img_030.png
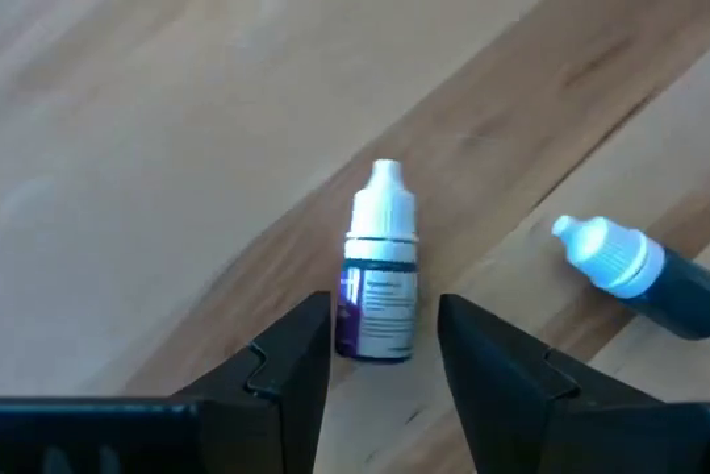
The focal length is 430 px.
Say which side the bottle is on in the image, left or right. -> Right
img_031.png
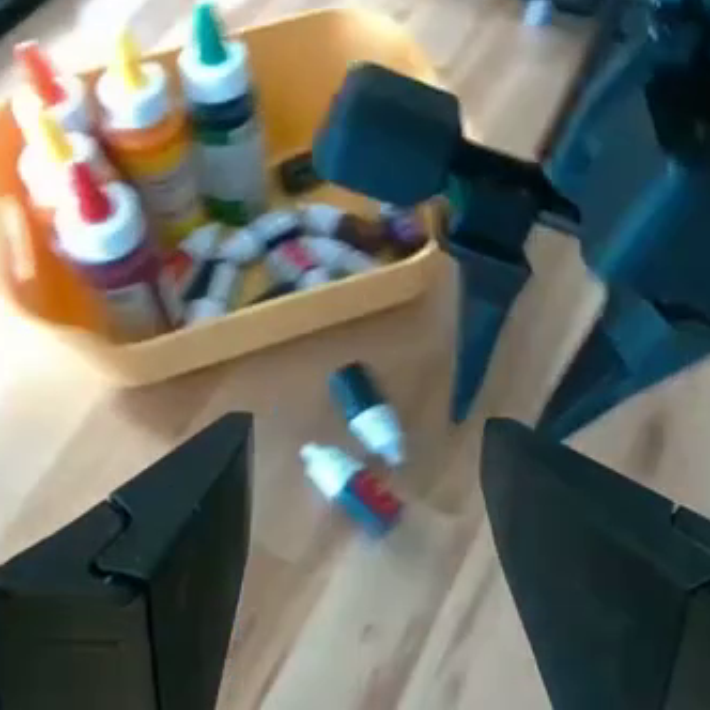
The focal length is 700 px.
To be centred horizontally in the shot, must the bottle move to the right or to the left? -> Right
